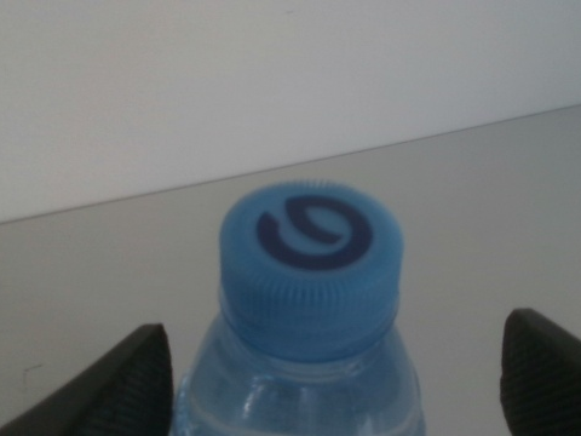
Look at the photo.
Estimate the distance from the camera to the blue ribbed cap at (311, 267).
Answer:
12.8 inches or so.
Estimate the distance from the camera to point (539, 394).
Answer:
3.9 inches or so.
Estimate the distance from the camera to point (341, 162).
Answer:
16.1 inches or so.
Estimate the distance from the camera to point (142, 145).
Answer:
13.6 inches or so.
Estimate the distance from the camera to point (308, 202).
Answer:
14.7 inches or so.
